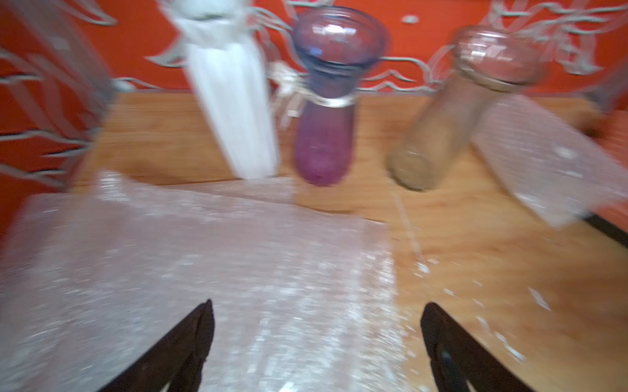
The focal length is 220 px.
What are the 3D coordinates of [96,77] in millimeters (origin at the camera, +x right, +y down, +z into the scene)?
(-446, -213, 443)

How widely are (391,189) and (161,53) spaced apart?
1.665ft

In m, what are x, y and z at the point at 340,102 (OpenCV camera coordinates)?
(0.025, -0.092, 0.247)

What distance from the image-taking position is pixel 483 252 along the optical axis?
351 mm

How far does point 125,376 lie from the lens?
0.198 ft

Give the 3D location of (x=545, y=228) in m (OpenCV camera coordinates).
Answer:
(0.390, 0.063, 0.377)

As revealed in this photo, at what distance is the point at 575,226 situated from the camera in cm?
38.1

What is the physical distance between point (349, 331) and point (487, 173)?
0.374m

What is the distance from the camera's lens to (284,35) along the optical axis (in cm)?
42.1

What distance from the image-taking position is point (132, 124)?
1.397ft

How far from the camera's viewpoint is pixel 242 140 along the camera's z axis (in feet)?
0.947

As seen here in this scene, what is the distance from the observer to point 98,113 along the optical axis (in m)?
0.450

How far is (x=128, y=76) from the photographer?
0.465 m

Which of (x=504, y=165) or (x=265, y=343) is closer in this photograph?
(x=265, y=343)

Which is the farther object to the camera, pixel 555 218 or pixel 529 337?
pixel 555 218

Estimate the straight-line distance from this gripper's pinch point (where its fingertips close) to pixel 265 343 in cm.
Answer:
23.1

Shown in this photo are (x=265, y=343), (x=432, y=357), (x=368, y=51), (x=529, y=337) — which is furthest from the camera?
(x=529, y=337)

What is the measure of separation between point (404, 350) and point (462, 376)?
10.23 inches

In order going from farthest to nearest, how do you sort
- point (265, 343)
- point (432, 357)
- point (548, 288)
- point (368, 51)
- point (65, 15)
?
point (65, 15), point (548, 288), point (265, 343), point (368, 51), point (432, 357)

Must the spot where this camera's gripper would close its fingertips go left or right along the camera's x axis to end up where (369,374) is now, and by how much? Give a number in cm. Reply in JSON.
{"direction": "right", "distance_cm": 6.3}

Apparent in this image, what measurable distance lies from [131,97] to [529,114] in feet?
2.464

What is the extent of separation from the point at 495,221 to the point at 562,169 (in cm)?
11.1

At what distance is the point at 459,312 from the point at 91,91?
746 millimetres

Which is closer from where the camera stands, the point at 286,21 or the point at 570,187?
the point at 570,187

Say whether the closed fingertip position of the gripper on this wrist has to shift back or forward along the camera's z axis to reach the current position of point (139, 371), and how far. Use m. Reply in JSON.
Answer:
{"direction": "back", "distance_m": 0.033}

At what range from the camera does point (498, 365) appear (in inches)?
2.52

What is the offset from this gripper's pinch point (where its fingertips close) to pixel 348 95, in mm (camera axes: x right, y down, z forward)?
(34, -148, 148)
